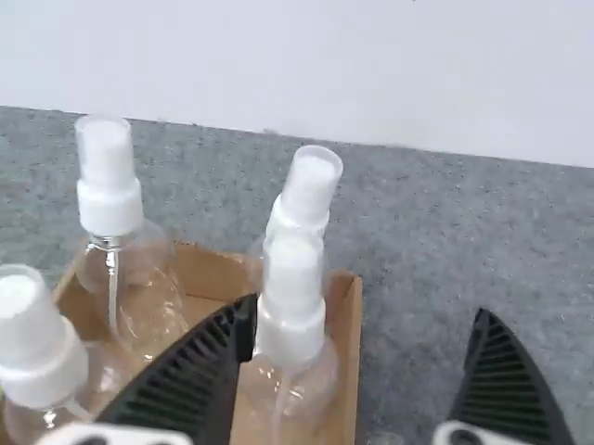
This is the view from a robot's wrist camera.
Distance of pixel (543, 82) relative to pixel (278, 163)? (Unit: metres) -> approx. 0.278 m
How far away does pixel (535, 189) sit from the point where this was shot? (Unit: metres) -> approx. 0.421 m
Pixel (535, 189) and pixel (218, 83): distance? (Unit: metres) -> approx. 0.343 m
